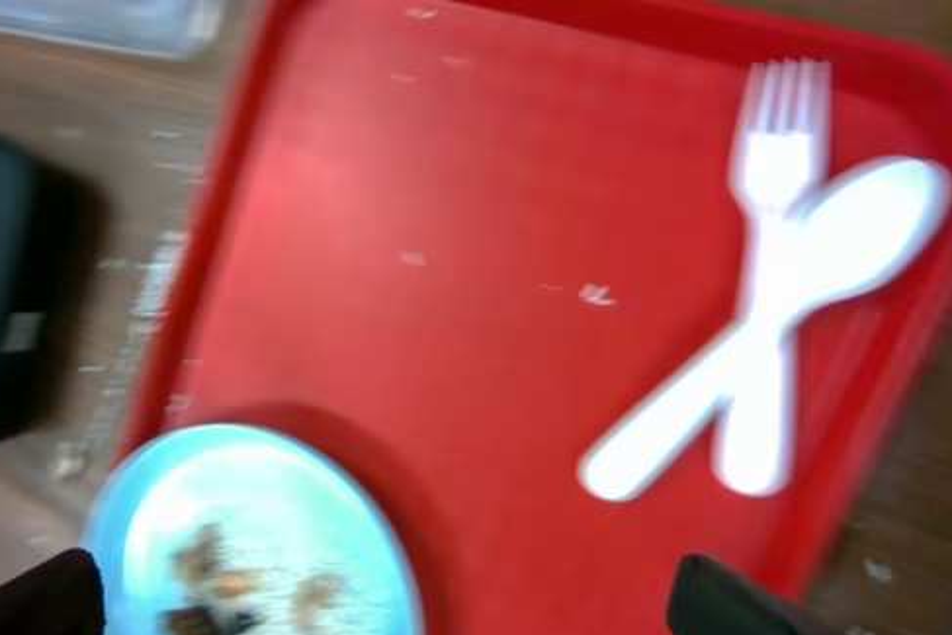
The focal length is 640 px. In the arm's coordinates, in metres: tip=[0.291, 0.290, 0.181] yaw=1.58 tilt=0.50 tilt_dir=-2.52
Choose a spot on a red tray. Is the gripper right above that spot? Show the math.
Red tray: at (476, 153)
Spot straight below the gripper: (518, 421)
Gap right in the picture ≈ -0.020 m
Gap up in the picture ≈ 0.117 m
Picture right, in the arm's axes = (cos(yaw), sin(yaw)) = (cos(1.58), sin(1.58)) = (-0.009, 1.000)
Picture up, in the arm's axes = (-sin(yaw), cos(yaw)) = (-1.000, -0.009)
Move = gap right × picture right + gap up × picture up = -0.020 × (-0.009, 1.000) + 0.117 × (-1.000, -0.009) = (-0.117, -0.021) m
Goal = tip + move = (0.291, 0.290) + (-0.117, -0.021) = (0.174, 0.269) m
Distance to move = √((-0.117)² + (-0.021)²) = 0.119 m
Lined up (within 0.02 m)? 0.119 ≥ 0.02, so no
